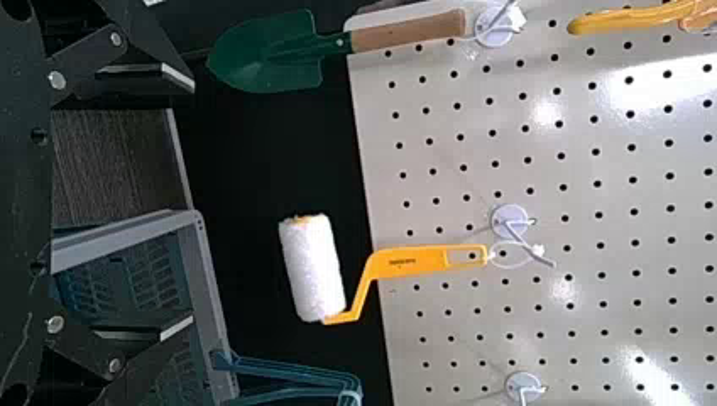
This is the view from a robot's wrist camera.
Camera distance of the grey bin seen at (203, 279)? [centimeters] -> 28.7cm from the camera.
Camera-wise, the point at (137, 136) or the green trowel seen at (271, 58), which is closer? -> Going with the green trowel seen at (271, 58).
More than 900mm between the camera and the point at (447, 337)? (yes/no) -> no
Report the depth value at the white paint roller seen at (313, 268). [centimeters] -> Roughly 28.2cm from the viewpoint.
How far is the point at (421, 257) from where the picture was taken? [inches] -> It's 11.3in away.
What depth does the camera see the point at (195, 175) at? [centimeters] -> 49.4cm or so.
